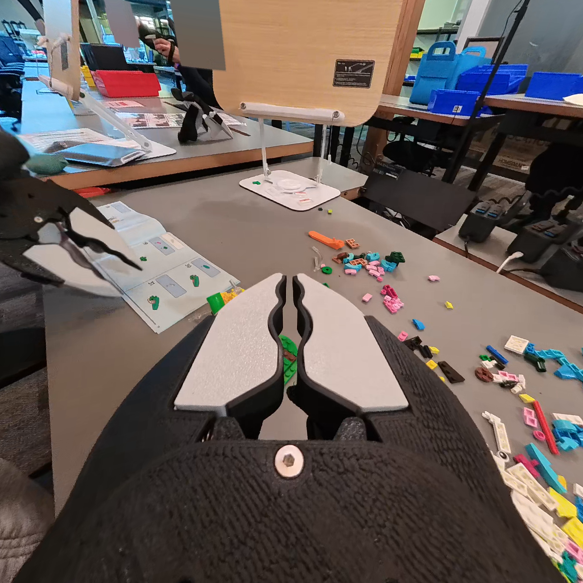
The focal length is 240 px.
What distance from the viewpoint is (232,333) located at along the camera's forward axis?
0.09m

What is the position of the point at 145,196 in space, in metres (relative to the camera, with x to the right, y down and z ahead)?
(-0.329, -0.215, 0.552)

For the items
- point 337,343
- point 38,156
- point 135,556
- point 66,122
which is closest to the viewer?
point 135,556

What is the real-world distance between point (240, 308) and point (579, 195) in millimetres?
1821

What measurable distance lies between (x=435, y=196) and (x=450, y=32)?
4.13 metres

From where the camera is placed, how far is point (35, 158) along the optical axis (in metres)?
0.48

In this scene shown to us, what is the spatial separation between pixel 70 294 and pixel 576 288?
72.0 centimetres

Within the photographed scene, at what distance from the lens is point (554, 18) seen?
2253 mm

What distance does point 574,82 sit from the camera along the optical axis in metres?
1.18

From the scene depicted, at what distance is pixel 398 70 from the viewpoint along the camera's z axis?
89.28 inches

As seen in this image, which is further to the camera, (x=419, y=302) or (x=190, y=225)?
(x=190, y=225)

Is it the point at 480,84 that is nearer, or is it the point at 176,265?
the point at 176,265

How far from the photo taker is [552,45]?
91.65 inches

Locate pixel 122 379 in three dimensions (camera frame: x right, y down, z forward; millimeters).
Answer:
(-167, 87, 243)

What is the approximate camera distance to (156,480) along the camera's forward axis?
47 millimetres

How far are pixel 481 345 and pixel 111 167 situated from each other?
74.2 centimetres

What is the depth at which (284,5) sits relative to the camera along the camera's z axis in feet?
1.42
